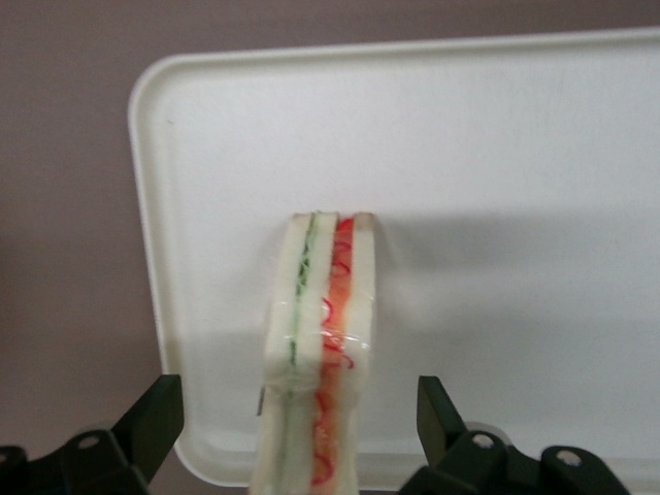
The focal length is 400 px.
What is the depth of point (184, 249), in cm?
24.2
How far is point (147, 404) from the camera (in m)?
0.12
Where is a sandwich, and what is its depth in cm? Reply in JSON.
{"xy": [321, 341], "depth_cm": 16.4}
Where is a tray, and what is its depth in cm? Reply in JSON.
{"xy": [516, 155], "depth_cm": 21.7}
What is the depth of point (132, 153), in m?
0.23
